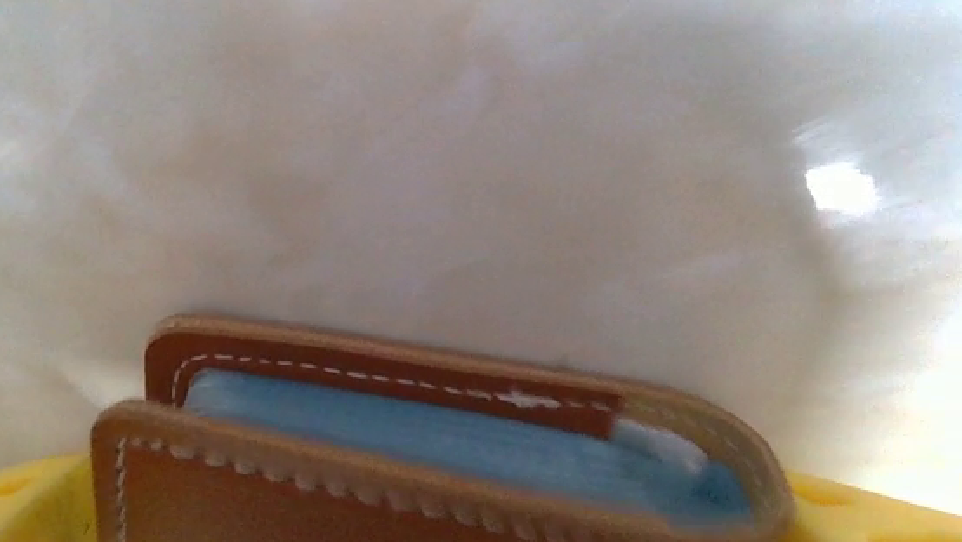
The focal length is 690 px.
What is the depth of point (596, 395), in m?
0.082
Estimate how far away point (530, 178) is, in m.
0.074
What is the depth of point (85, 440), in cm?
9.6
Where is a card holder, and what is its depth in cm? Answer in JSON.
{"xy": [434, 516], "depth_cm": 7.1}
